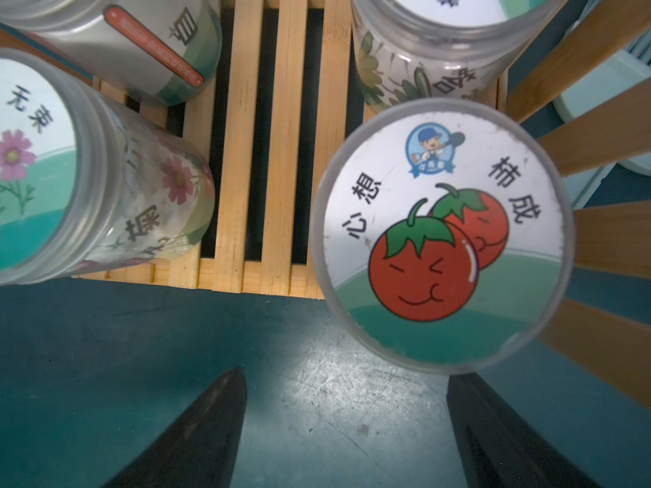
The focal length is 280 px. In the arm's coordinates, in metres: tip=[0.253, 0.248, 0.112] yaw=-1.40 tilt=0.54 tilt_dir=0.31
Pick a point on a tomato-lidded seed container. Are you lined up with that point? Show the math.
Tomato-lidded seed container: at (442, 239)
Where the gripper would land: (355, 317)
Gap right in the picture: about 0.032 m
Gap up in the picture: about 0.047 m
Picture right, in the arm's axes = (cos(yaw), sin(yaw)) = (cos(-1.40), sin(-1.40)) = (0.170, -0.985)
Picture up, in the arm's axes = (-sin(yaw), cos(yaw)) = (0.985, 0.170)
Move = gap right * picture right + gap up * picture up = 0.032 * (0.170, -0.985) + 0.047 * (0.985, 0.170) = (0.052, -0.024) m
Target = tip + move = (0.253, 0.248) + (0.052, -0.024) = (0.305, 0.224) m
Distance to move = sqrt(0.052^2 + (-0.024)^2) = 0.057 m
Lined up (within 0.02 m)? 0.057 >= 0.02, so no
